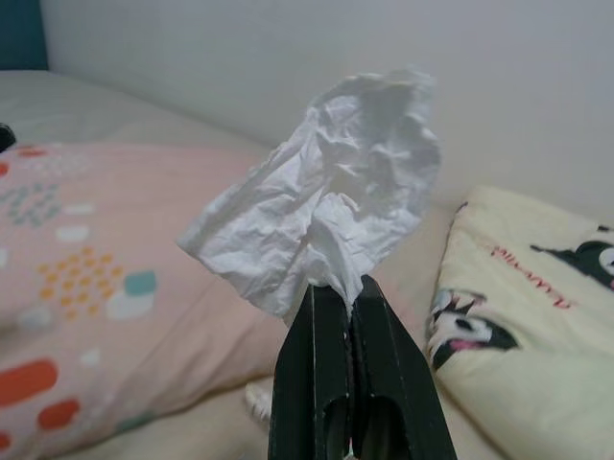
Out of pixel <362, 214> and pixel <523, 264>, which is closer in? pixel <362, 214>
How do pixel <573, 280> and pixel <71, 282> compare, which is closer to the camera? pixel <71, 282>
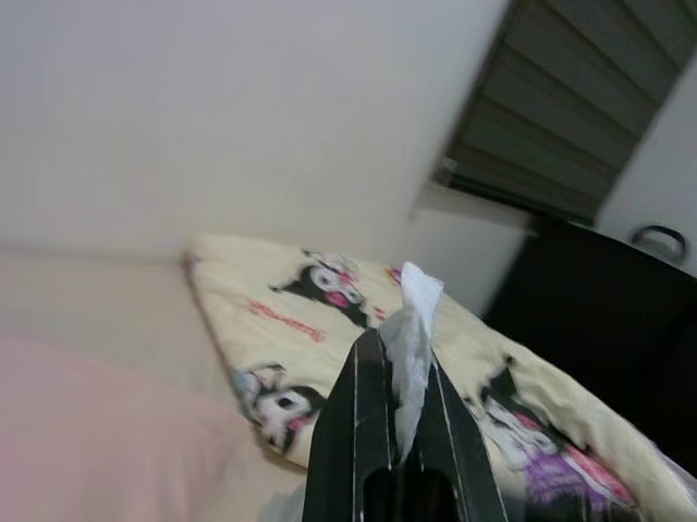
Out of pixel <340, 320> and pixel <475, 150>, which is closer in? pixel <340, 320>
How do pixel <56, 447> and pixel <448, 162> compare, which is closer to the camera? pixel <56, 447>
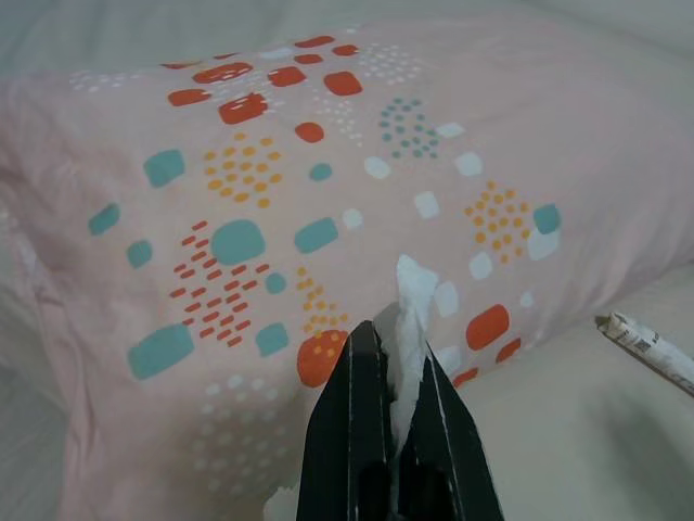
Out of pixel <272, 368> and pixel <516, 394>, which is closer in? pixel <272, 368>
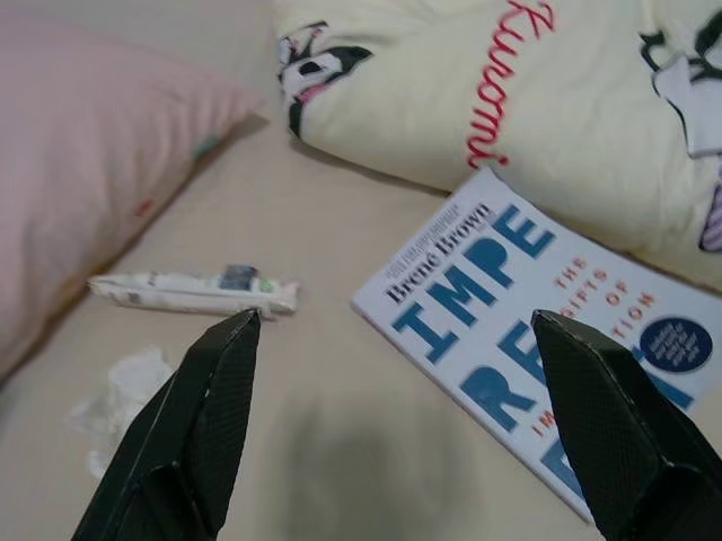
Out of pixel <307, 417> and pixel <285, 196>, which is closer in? pixel <307, 417>
